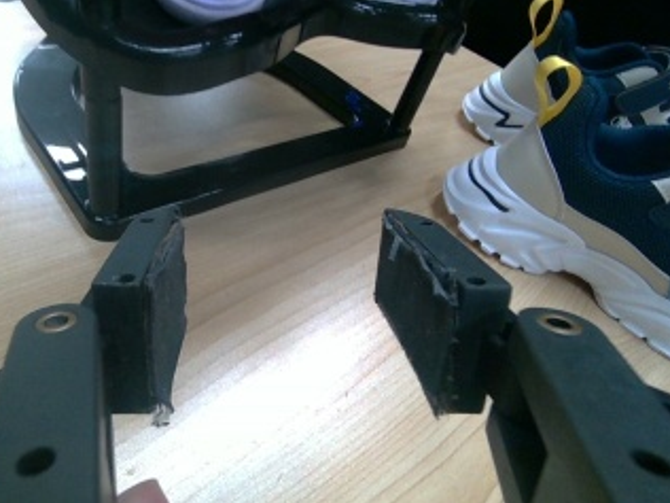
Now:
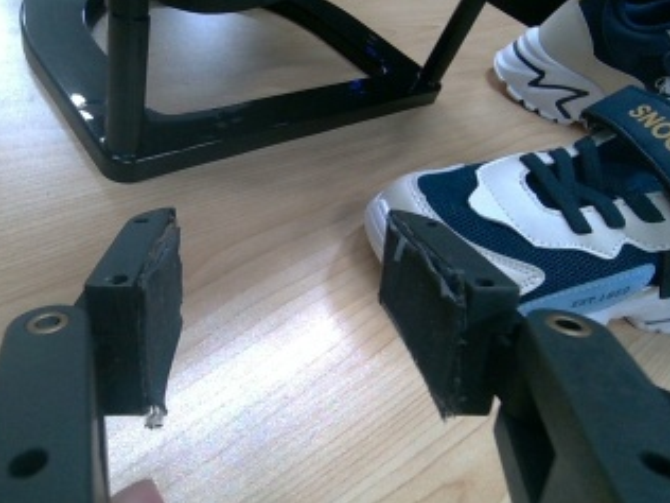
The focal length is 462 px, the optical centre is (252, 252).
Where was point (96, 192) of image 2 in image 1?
[80, 251]
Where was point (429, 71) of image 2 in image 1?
[398, 117]
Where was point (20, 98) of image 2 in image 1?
[12, 165]
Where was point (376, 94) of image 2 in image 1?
[348, 142]
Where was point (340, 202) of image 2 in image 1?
[312, 249]
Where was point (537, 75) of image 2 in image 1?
[503, 116]
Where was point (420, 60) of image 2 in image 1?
[390, 107]
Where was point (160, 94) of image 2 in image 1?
[139, 154]
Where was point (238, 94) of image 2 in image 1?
[217, 149]
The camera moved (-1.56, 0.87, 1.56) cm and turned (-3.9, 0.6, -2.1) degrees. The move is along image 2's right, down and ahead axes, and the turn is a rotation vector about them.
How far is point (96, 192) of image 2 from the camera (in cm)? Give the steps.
In image 1: (80, 251)
Lens distortion: small
Corrected for the turn = (80, 251) rotated by (3.9, -0.6, 2.1) degrees = (75, 213)
Parallax in x = 75 - 96 = -21 px
Pixels from centre = 75 - 252 = -177 px
Depth = (focal length * move right - pixels from centre * move ahead) / parallax = (462 * (-1.56) - (-177) * 1.56) / (-21) = (-720.72 - (-276.12)) / (-21) = -444.6 / (-21) = 21.2 cm
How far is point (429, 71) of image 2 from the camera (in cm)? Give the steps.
In image 1: (398, 117)
Lens distortion: small
Corrected for the turn = (398, 117) rotated by (3.9, -0.6, 2.1) degrees = (401, 88)
Parallax in x = 401 - 429 = -28 px
Pixels from centre = 401 - 252 = 149 px
Depth = (focal length * move right - pixels from centre * move ahead) / parallax = (462 * (-1.56) - 149 * 1.56) / (-28) = (-720.72 - 232.44) / (-28) = -953.16 / (-28) = 34.0 cm
